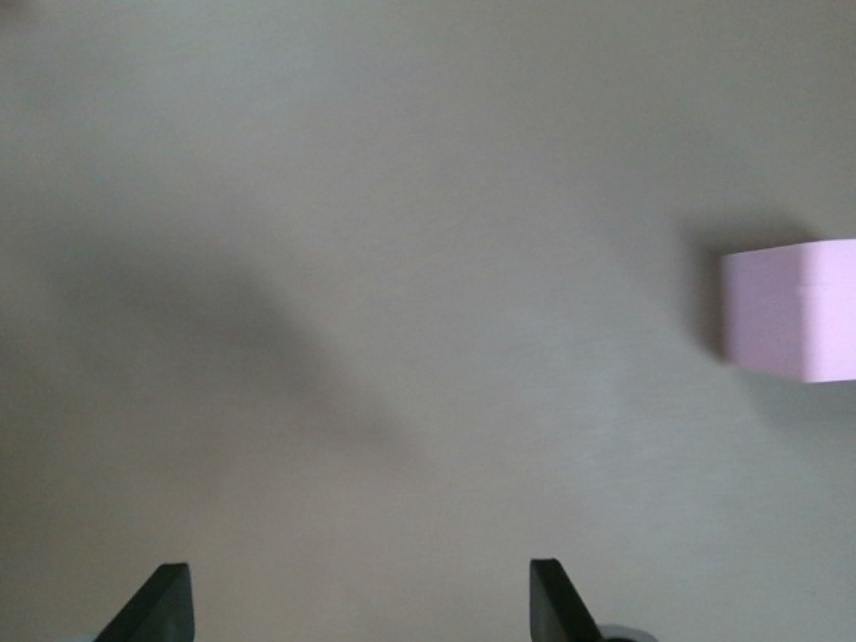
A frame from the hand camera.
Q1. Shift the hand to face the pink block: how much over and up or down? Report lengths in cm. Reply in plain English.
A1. The end effector points straight at the pink block after shifting 18.3 cm right and 7.5 cm up.

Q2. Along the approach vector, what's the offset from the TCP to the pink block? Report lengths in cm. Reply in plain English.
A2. The forward offset of the pink block from the gripper's fingertips along the approach axis is 8.9 cm.

